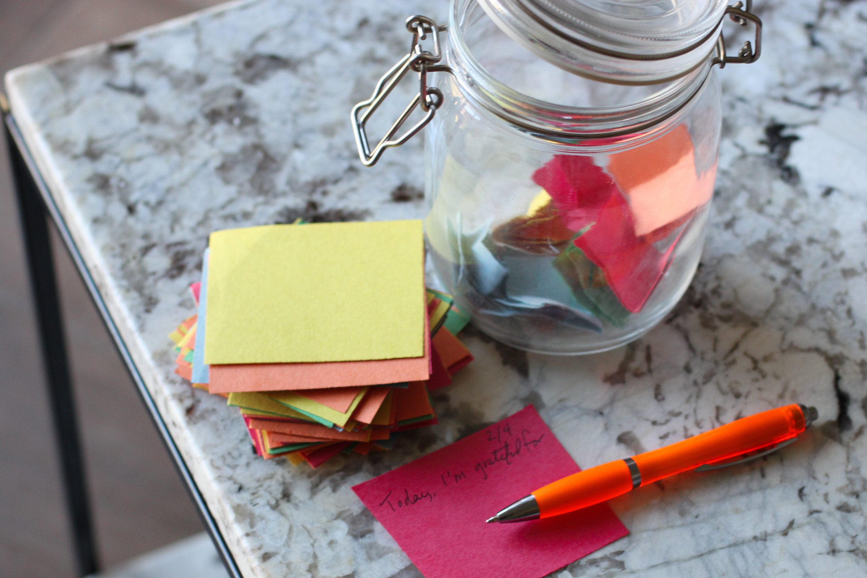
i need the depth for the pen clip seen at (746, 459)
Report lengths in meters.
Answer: about 0.395 m
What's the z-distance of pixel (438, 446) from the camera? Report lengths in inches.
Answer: about 15.7 in
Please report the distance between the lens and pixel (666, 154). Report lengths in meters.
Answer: about 0.372 m
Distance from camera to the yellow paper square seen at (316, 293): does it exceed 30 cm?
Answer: yep
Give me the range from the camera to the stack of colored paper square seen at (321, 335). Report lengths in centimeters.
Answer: about 38.4 cm
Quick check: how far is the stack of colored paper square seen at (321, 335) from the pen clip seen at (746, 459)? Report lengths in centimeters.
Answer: about 15.4 cm
